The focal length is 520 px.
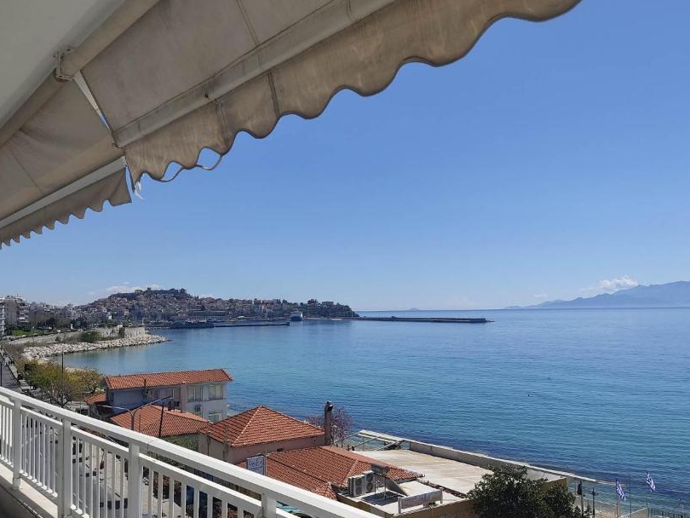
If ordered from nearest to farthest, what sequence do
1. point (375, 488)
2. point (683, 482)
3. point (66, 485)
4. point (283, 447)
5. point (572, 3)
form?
point (572, 3) < point (66, 485) < point (375, 488) < point (283, 447) < point (683, 482)

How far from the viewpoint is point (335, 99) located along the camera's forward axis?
45.1 inches

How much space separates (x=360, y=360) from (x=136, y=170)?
71.0 m

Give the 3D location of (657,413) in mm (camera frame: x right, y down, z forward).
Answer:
(25009, 12388, 40899)

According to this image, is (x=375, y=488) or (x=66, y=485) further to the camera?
(x=375, y=488)

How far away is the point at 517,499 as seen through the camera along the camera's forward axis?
18.0 m

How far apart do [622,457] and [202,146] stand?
37826mm

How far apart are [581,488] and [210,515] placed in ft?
93.6

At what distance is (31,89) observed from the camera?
214 cm

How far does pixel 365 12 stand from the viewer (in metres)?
0.99

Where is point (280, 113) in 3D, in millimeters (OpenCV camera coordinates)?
(-152, -344, 1257)

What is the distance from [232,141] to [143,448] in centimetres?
115

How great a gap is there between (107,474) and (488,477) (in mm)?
19018

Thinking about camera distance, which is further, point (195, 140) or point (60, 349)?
point (60, 349)

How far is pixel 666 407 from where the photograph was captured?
4291 centimetres

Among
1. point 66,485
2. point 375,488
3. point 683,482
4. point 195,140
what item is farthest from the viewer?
point 683,482

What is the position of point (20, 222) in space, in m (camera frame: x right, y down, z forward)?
(-1.91, -0.21, 3.13)

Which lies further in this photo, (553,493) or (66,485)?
(553,493)

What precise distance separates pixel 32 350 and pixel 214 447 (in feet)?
174

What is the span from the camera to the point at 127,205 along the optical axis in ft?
7.58

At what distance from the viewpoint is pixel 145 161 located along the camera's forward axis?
178 centimetres

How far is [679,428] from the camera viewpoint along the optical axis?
37.6 meters

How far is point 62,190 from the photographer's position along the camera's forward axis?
2.52 meters
